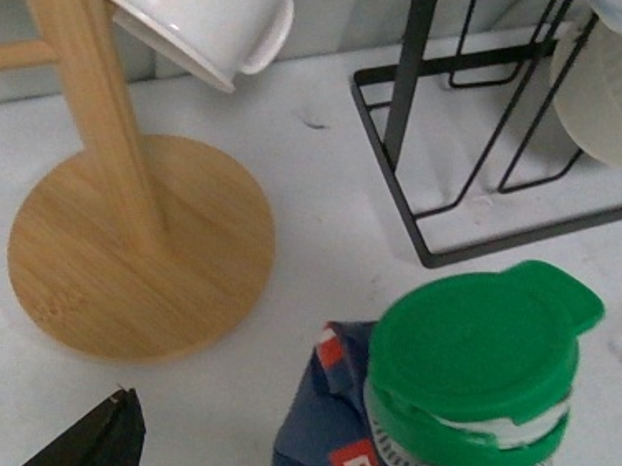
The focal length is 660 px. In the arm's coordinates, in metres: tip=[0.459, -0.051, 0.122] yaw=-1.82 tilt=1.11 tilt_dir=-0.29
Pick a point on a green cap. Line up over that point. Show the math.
Green cap: at (475, 355)
Spot straight below the gripper: (399, 396)
Error right in the picture ~ 0.010 m
Error up in the picture ~ 0.002 m
Picture right, in the arm's axes = (cos(yaw), sin(yaw)) = (cos(-1.82), sin(-1.82)) = (-0.247, -0.969)
Picture up, in the arm's axes = (-sin(yaw), cos(yaw)) = (0.969, -0.247)
Move = error right * picture right + error up * picture up = 0.010 * (-0.247, -0.969) + 0.002 * (0.969, -0.247) = (-0.001, -0.010) m
New position = tip + move = (0.459, -0.051) + (-0.001, -0.010) = (0.458, -0.061) m
Distance to move = sqrt((-0.001)**2 + (-0.010)**2) = 0.010 m
Lined up before the move (within 0.02 m)? 0.010 < 0.02, so yes
